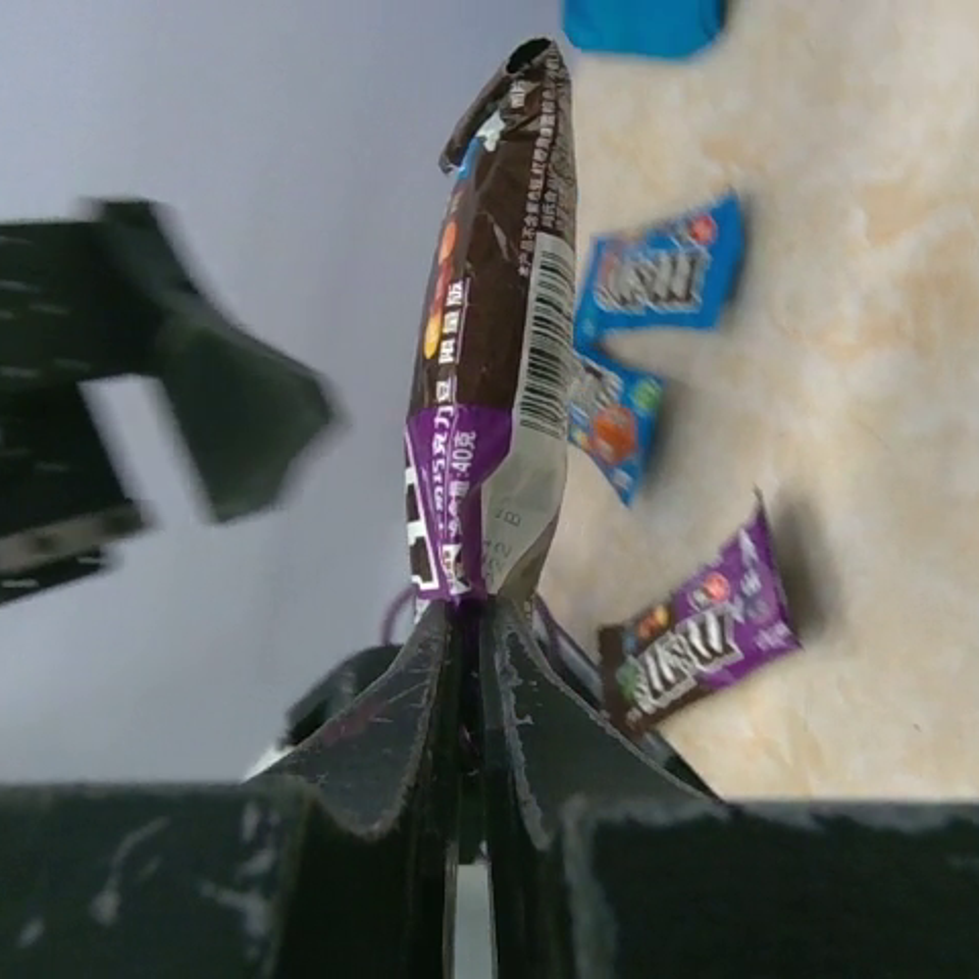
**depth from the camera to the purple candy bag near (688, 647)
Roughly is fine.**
368 millimeters.

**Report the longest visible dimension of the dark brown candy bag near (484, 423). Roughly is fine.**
88 millimeters.

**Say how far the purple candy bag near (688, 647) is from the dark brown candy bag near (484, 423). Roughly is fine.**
256 millimeters.

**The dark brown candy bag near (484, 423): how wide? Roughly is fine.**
23 millimeters.

